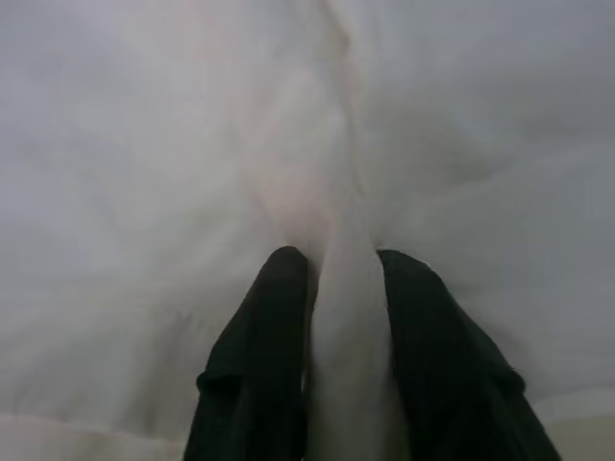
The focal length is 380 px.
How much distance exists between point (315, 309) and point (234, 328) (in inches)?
0.59

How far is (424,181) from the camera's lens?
0.088 meters

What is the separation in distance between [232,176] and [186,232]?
0.021 metres

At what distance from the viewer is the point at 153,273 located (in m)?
0.105

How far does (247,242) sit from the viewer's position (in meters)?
0.099

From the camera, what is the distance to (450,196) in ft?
0.292

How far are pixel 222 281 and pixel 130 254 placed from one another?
1.11 inches

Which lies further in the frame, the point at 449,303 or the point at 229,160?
the point at 229,160

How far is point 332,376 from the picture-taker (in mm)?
63

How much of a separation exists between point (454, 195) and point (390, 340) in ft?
0.138

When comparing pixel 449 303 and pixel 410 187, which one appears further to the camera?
pixel 410 187

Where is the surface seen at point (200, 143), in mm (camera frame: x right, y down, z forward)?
(-28, -23, 99)

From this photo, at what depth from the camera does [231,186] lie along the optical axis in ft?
0.323

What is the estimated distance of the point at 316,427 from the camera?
2.43 inches

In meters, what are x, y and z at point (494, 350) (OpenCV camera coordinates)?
(0.031, 0.020, 0.063)

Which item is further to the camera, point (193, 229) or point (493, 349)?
point (193, 229)

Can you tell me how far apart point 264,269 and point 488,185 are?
5.6cm

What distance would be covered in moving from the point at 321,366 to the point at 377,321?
0.012 metres

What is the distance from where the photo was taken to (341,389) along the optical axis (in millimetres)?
62

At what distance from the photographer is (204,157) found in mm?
100

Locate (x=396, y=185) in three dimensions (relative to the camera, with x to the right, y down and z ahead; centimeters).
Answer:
(2.0, -1.1, 8.7)
